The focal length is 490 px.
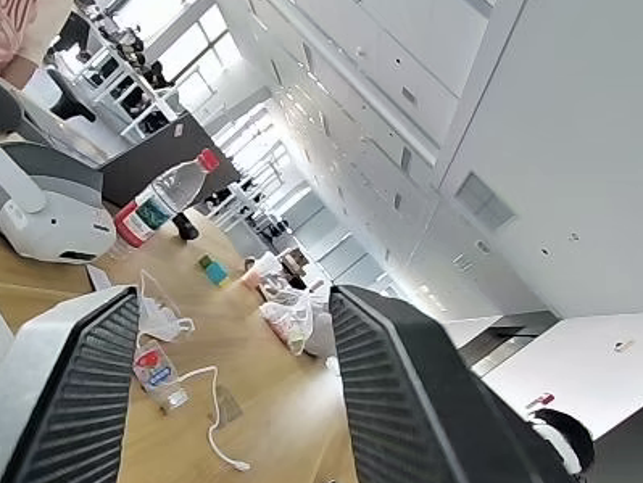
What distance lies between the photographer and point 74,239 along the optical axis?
0.49 m

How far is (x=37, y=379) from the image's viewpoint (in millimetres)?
60

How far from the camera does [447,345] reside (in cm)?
7.3

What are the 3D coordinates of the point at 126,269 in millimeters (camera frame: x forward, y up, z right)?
(738, -44, -308)

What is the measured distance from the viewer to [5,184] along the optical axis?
0.44 m

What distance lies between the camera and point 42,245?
46.8 centimetres

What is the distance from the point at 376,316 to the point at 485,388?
0.02m

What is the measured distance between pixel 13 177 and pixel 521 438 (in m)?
0.51

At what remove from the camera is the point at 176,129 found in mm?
821

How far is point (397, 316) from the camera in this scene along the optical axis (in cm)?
7.8

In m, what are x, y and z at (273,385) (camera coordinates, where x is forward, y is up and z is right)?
(0.989, -0.297, -0.099)

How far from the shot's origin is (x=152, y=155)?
82.4 centimetres

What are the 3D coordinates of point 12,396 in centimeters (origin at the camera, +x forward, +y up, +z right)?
(5.7, -2.0, -4.0)

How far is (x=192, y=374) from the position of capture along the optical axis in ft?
2.20
